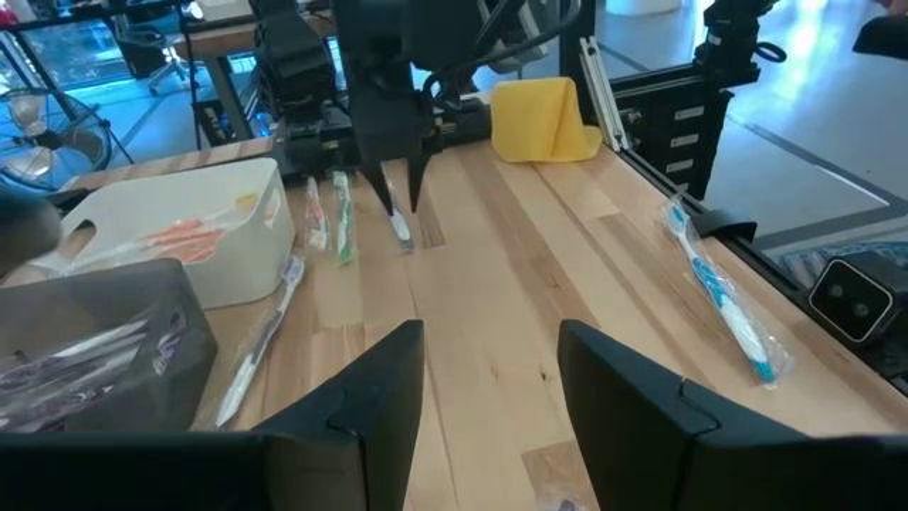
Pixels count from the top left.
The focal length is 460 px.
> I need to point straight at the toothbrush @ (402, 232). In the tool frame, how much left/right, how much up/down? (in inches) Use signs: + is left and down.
(+2.6, +3.0)
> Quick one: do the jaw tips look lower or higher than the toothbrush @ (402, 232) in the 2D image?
lower
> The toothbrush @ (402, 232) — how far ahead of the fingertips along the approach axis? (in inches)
13.8
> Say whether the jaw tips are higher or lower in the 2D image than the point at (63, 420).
higher
